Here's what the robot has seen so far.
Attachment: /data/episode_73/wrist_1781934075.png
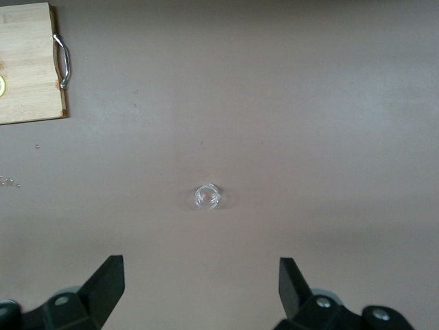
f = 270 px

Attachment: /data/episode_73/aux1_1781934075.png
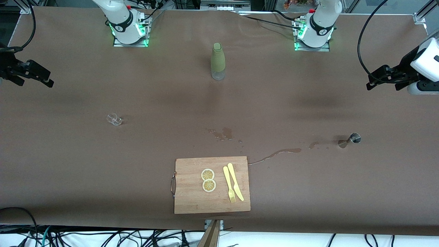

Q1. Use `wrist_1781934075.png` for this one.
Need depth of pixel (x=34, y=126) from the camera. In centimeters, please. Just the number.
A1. 59

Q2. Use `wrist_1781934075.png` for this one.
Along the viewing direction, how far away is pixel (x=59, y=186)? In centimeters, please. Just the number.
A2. 60

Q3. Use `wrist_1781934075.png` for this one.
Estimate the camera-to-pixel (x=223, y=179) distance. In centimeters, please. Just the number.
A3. 58

